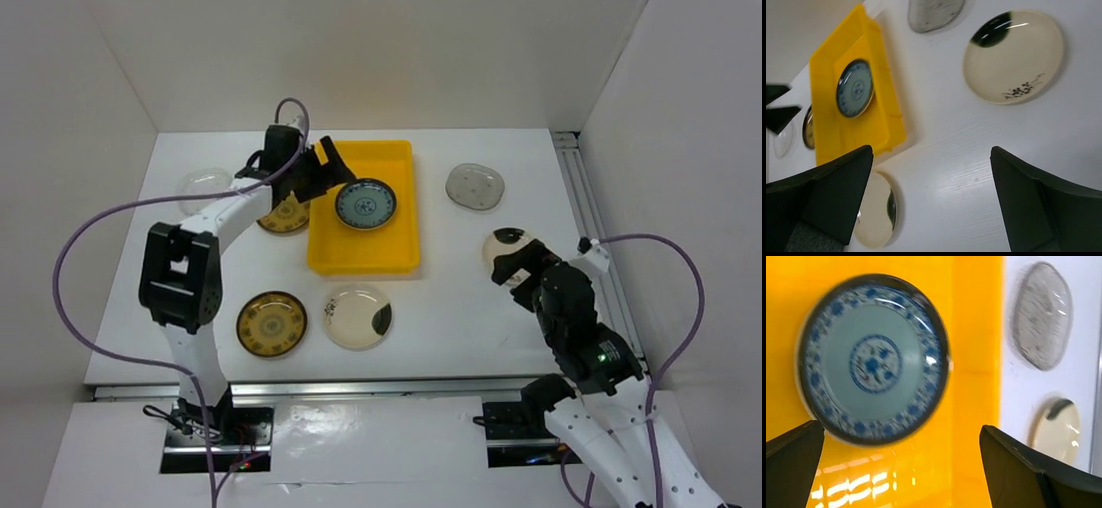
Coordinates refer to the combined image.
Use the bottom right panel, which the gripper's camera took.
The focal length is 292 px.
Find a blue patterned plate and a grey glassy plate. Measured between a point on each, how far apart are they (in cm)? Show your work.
Blue patterned plate: pixel (872, 357), depth ~ 26.5 cm
Grey glassy plate: pixel (1043, 316), depth ~ 44.3 cm
Offset in the image plane ~ 25.2 cm
Depth offset = 44.3 - 26.5 = 17.8 cm
Distance = sqrt(offset in the image plane**2 + depth offset**2) = sqrt(25.2**2 + 17.8**2) = 30.9 cm
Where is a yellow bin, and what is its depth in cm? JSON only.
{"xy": [971, 326], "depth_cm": 31.5}
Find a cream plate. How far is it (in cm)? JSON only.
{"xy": [1055, 431], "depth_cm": 51.3}
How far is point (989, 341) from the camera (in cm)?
30.1
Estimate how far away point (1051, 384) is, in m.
0.489
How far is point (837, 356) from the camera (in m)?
0.245
